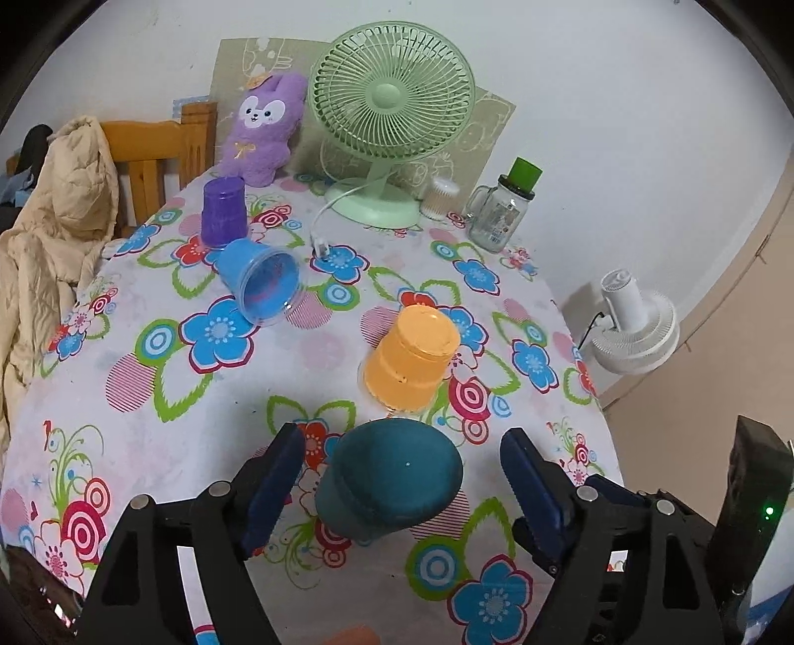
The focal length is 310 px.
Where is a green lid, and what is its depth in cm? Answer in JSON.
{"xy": [524, 174], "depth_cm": 43.4}
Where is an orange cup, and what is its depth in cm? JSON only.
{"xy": [412, 359], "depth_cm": 22.4}
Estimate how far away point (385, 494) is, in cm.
11.7
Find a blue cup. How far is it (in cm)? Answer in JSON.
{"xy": [261, 282], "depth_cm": 29.8}
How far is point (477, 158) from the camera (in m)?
0.528
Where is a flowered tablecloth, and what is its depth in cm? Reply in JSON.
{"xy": [164, 446], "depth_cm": 17.7}
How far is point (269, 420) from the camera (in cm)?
22.5
